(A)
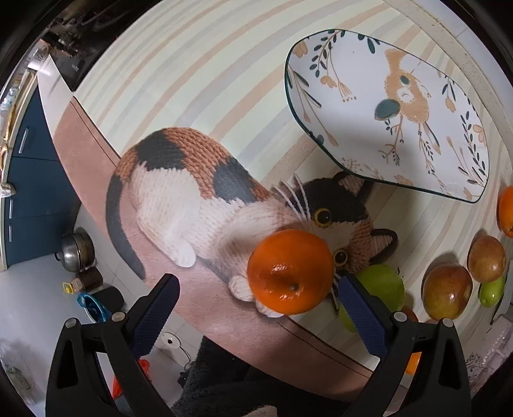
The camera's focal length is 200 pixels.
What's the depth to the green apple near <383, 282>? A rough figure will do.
12 centimetres.
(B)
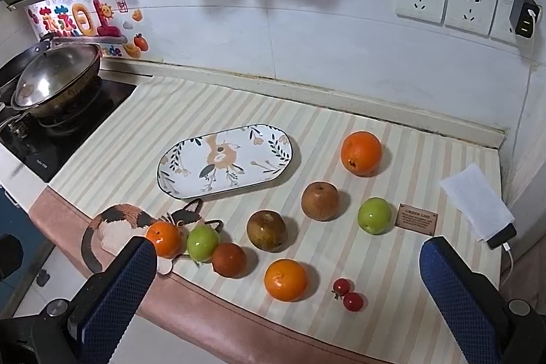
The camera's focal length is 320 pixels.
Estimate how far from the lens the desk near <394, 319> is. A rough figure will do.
41 centimetres.
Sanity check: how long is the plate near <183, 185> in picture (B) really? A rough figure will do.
28 centimetres.
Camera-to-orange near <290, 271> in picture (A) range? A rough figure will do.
12 centimetres.
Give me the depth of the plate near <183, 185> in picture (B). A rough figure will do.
61 centimetres.
